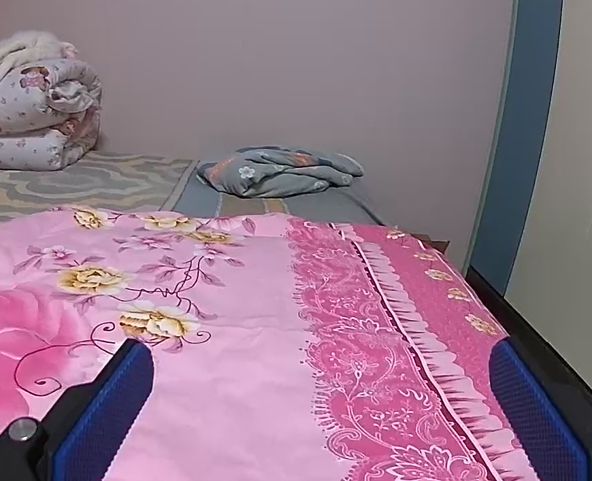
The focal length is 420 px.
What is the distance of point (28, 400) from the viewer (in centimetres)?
30.3

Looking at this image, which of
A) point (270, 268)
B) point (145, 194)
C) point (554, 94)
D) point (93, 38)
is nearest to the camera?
point (270, 268)

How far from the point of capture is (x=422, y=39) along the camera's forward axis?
161.8 cm

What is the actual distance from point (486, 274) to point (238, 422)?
171.4 cm

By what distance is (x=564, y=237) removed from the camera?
48.64 inches

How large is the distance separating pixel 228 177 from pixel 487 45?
4.389ft

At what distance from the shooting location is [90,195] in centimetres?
110.8

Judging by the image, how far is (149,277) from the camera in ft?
1.919

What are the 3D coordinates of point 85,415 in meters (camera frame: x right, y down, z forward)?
(-0.046, 0.038, 0.076)

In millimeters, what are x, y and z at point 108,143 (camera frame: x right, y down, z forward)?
(-864, -434, 1742)

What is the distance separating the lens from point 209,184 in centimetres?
135.7

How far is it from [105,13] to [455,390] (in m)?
1.924

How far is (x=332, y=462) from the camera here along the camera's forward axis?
30.6 centimetres

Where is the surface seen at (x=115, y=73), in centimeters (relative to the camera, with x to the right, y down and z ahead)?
(-81.8, -73.2, 163.5)

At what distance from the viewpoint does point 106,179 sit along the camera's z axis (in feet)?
4.259

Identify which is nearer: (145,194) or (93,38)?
(145,194)

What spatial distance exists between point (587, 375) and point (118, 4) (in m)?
2.307

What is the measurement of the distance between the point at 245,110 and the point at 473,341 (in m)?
1.466

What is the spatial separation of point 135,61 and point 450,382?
1.762 m

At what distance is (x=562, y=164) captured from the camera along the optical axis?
1.264m

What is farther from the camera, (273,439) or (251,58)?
(251,58)

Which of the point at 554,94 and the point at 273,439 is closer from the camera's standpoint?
the point at 273,439

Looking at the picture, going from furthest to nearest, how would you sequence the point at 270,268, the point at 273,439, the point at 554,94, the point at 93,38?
the point at 93,38, the point at 554,94, the point at 270,268, the point at 273,439
